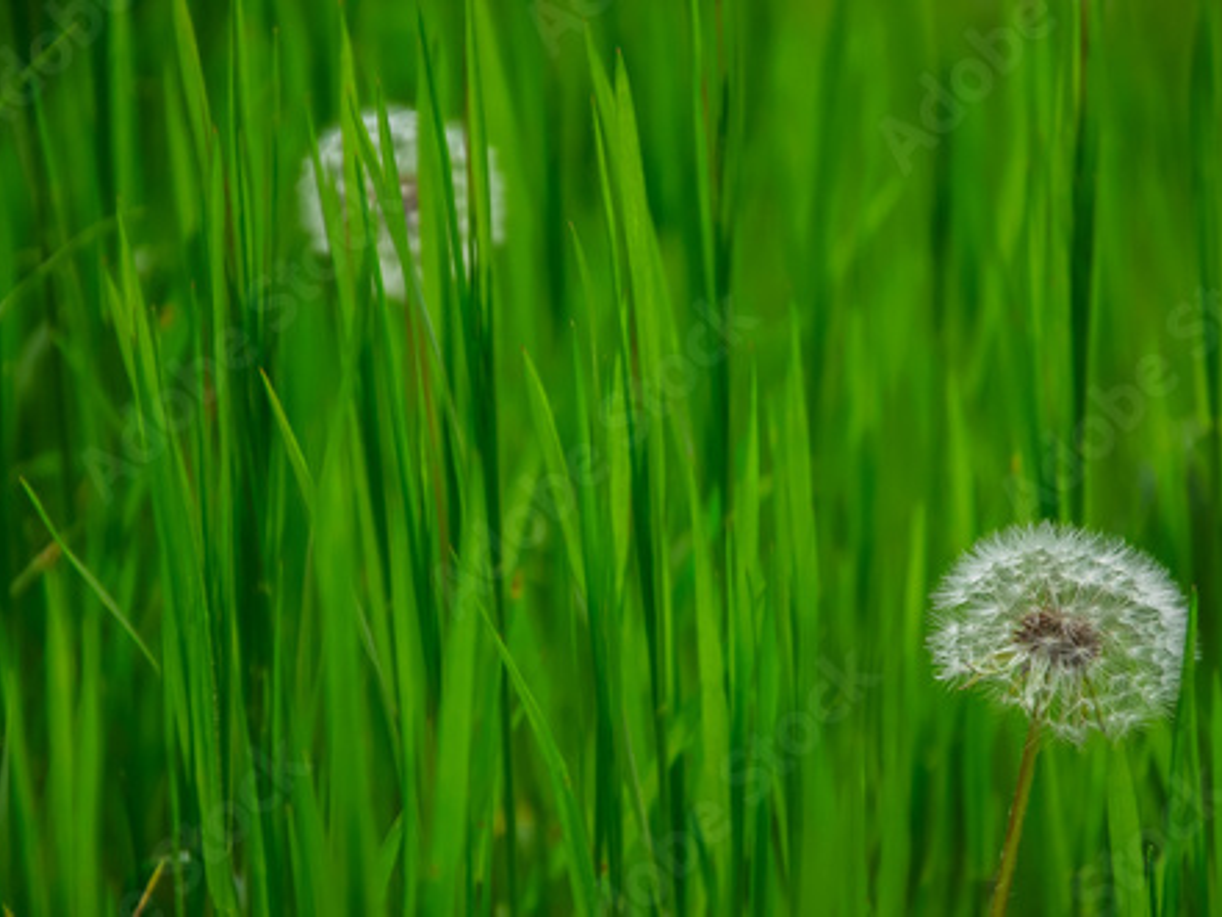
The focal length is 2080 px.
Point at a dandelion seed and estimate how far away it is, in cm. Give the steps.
Location: (1062, 630)
Edge pixels: (937, 591), (1179, 666)
Apparent size = √((1179 - 937)² + (666 - 591)²) = 253 px
True size ≈ 4.4 cm
Distance from the camera = focal length · true size / apparent size = 2080 · 4.4 / 253 = 36.2 cm
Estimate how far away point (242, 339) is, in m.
0.356
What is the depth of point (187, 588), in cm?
35.7
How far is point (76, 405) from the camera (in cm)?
41.3
